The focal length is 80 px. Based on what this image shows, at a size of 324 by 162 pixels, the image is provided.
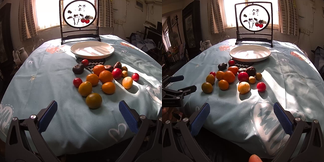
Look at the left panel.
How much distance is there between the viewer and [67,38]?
2.060 ft

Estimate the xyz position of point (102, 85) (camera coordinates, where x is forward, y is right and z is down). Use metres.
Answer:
(0.211, 0.061, 0.012)

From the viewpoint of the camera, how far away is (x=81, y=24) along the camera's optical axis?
1.832 feet

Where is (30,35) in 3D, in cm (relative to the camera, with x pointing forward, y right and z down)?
(88.7, -86.1, -73.3)

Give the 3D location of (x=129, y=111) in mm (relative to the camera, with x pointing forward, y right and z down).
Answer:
(75, 58, 38)

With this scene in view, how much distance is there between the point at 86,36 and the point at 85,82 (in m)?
0.61

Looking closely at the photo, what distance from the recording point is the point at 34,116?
6.9cm

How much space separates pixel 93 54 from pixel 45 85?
0.28 metres

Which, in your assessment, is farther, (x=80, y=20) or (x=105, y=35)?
(x=105, y=35)

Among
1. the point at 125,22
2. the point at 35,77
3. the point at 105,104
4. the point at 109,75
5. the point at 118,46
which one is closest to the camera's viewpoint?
the point at 105,104

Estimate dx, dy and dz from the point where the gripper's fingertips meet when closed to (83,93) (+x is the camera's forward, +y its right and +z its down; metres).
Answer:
(0.071, -0.006, 0.003)

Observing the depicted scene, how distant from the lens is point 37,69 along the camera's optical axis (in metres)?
0.34

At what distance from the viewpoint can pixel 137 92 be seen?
0.614 ft

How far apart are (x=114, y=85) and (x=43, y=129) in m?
0.19

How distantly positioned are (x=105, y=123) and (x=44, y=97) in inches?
7.39

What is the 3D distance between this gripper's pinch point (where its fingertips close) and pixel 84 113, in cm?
5.8

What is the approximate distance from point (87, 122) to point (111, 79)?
141mm

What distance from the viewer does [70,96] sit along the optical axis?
0.22m

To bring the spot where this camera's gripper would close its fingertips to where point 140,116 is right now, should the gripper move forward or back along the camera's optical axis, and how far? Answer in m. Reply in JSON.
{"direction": "back", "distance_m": 0.071}

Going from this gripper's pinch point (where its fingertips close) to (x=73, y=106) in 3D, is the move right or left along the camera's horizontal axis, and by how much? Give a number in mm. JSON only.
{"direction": "left", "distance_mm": 30}

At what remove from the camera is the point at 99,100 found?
0.17m

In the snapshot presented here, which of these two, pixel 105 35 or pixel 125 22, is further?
pixel 125 22

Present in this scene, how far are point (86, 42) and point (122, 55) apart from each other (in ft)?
0.88

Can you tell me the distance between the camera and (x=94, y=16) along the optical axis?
1.610 feet

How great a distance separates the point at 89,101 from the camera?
170 mm

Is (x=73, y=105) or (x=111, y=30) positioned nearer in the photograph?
(x=73, y=105)

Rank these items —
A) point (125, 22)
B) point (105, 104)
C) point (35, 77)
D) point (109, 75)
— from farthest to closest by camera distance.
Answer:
point (125, 22)
point (35, 77)
point (109, 75)
point (105, 104)
